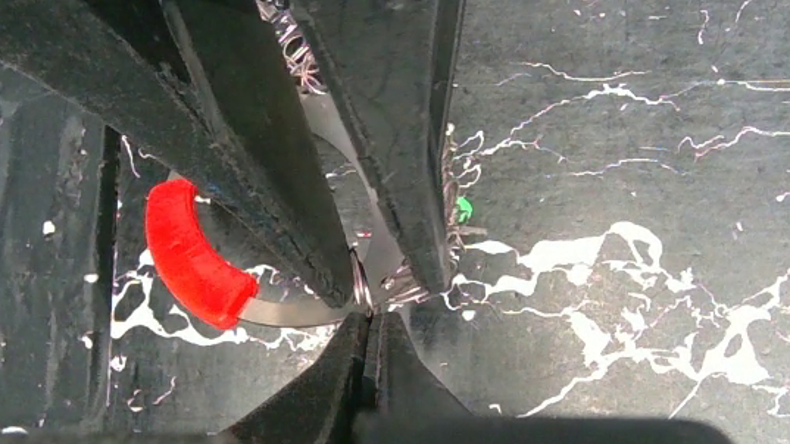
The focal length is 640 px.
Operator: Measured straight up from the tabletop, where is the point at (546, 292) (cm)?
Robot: 0.0
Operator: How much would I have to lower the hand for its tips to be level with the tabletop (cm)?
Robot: 9.4
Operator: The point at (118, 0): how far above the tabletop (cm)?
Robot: 17.3
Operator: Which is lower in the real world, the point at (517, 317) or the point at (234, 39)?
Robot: point at (517, 317)
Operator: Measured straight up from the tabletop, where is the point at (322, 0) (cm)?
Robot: 16.6
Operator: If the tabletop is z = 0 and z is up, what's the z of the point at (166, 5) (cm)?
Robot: 16.6
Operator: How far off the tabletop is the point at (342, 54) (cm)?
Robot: 15.8
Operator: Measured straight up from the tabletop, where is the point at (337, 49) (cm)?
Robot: 15.9
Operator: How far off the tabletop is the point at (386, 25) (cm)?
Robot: 16.0
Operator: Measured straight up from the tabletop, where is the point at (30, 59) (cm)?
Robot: 16.9
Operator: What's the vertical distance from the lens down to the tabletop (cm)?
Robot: 24.2
